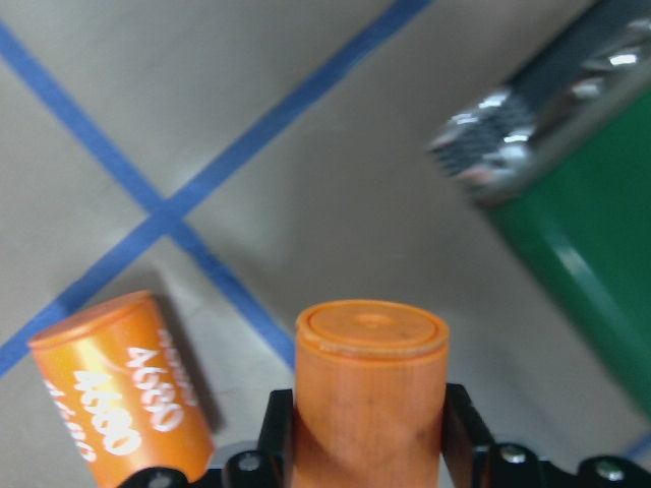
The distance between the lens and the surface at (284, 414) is 138 millimetres.
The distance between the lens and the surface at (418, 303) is 216 millimetres.
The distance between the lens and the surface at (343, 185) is 207 millimetres.
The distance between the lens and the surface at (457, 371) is 222 millimetres.
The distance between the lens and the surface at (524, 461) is 108 millimetres.
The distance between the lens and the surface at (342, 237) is 211 millimetres.
